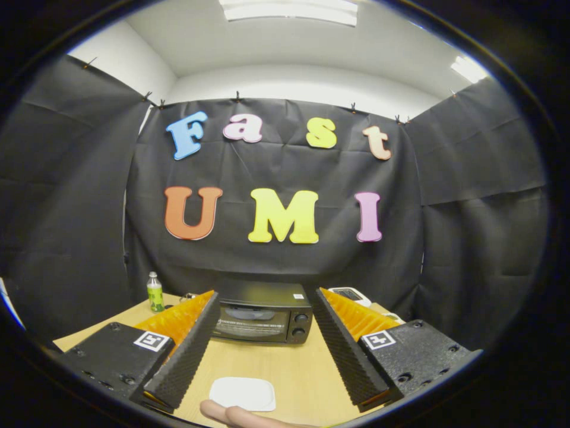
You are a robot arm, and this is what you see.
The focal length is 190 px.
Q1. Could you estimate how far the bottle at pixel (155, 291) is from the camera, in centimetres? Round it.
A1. 55 centimetres

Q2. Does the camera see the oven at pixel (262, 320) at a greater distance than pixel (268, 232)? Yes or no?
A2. no

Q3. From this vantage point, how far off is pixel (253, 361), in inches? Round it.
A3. 15 inches

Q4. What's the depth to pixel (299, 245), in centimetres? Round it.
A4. 93 centimetres

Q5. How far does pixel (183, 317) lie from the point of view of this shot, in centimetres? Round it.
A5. 9 centimetres

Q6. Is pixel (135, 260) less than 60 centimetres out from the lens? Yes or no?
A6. no

